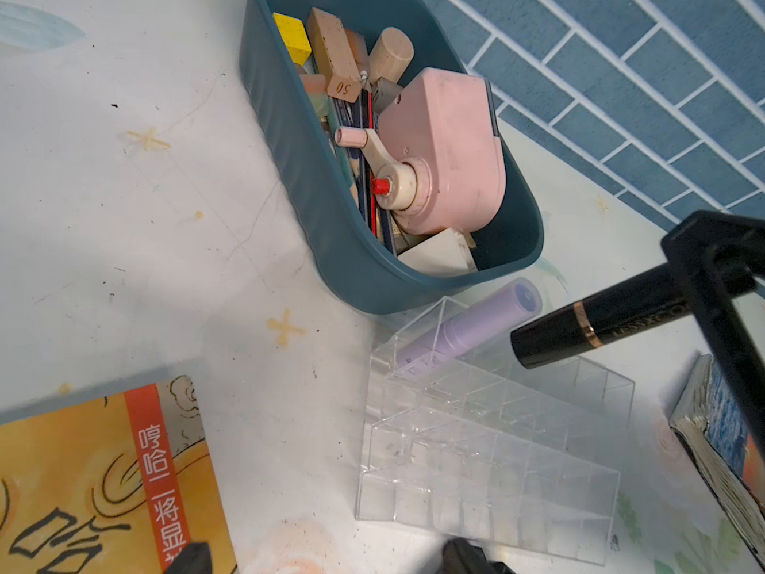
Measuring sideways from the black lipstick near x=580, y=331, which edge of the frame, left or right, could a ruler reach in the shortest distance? Right.
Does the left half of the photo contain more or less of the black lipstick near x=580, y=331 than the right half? Less.
